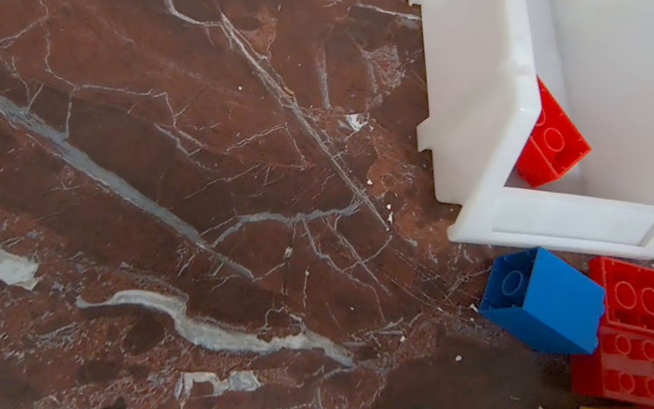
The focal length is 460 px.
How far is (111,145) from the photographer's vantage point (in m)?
0.21

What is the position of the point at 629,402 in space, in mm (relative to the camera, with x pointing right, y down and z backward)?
(144, 88, -253)

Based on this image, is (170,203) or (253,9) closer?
(170,203)

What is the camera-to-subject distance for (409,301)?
0.797ft

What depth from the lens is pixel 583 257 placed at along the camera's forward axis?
28.9cm

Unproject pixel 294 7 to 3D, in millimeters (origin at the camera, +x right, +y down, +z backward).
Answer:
(-20, -107, -260)

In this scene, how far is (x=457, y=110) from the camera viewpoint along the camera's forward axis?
0.24m

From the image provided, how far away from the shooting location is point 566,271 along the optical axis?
0.789 ft

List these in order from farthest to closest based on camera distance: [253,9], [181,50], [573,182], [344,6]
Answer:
[573,182] > [344,6] > [253,9] > [181,50]

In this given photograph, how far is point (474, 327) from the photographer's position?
0.25 meters

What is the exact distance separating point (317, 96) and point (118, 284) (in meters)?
0.14

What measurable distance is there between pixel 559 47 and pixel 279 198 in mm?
217

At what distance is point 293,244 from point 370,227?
4.3 cm

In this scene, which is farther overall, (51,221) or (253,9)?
(253,9)

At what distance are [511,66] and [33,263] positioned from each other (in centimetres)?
21.5

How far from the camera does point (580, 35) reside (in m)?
0.31

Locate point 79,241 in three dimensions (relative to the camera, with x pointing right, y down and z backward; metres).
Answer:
(-0.111, 0.015, -0.192)

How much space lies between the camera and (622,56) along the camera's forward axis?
0.28 meters

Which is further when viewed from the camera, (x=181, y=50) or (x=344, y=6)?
(x=344, y=6)

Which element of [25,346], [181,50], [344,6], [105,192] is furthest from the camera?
[344,6]

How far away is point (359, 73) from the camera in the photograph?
0.869 ft

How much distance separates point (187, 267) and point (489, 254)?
0.16 metres

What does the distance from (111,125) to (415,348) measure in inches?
7.07
